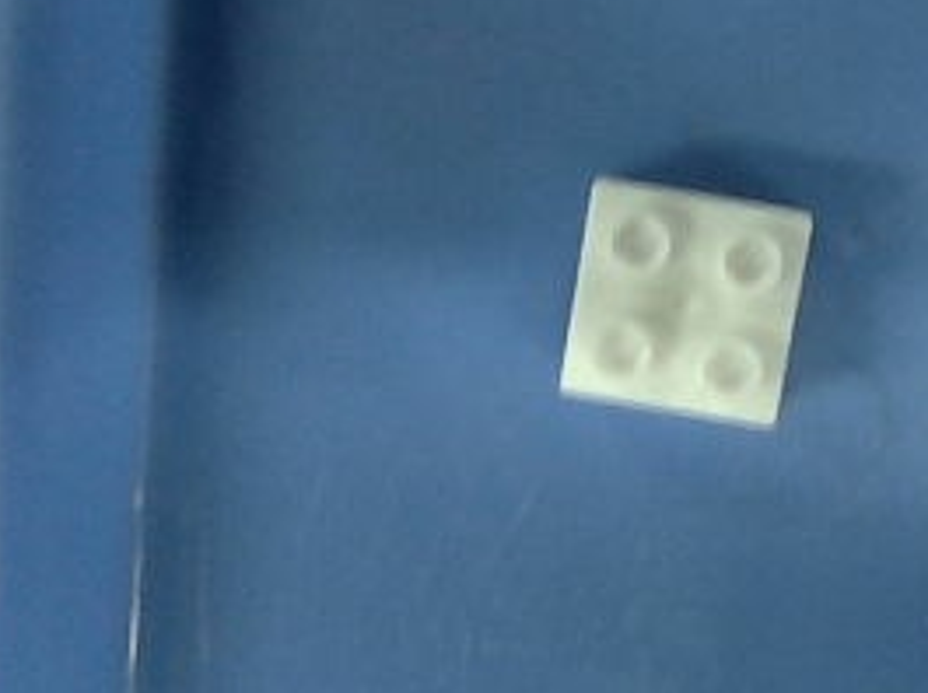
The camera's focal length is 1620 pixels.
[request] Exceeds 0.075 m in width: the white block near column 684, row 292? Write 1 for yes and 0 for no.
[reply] 0
